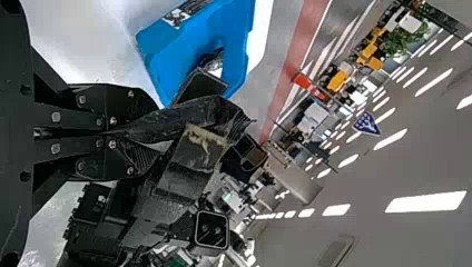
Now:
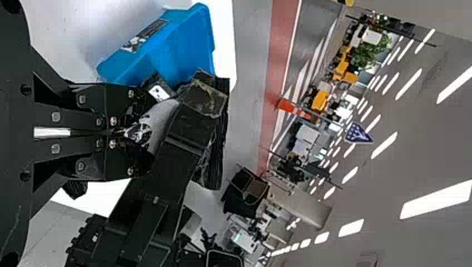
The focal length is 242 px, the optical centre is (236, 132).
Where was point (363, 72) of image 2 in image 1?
[390, 60]
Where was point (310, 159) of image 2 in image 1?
[312, 138]
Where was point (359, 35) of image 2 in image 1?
[396, 18]
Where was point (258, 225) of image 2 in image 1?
[250, 190]
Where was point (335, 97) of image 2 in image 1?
[354, 80]
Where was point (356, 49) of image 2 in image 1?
[390, 34]
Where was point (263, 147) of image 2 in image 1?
[270, 118]
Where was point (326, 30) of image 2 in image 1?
[365, 5]
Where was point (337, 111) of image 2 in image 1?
[352, 95]
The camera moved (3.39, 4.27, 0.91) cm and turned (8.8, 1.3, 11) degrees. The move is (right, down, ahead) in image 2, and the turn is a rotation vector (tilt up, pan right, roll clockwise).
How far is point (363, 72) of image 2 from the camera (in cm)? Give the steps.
Same point in image 1: (390, 60)
Lens distortion: small
Without the rotation = (390, 60) rotated by (-8.8, -1.3, -11) degrees = (364, 74)
Shift in y = 74 − 72 = 2 px, too small to triangulate
Depth ≈ 928.9 cm
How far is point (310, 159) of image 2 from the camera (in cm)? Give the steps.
Same point in image 1: (312, 138)
Lens distortion: small
Without the rotation = (312, 138) rotated by (-8.8, -1.3, -11) degrees = (310, 161)
Shift in y = 161 − 159 = 2 px, too small to triangulate
Depth ≈ 853.8 cm
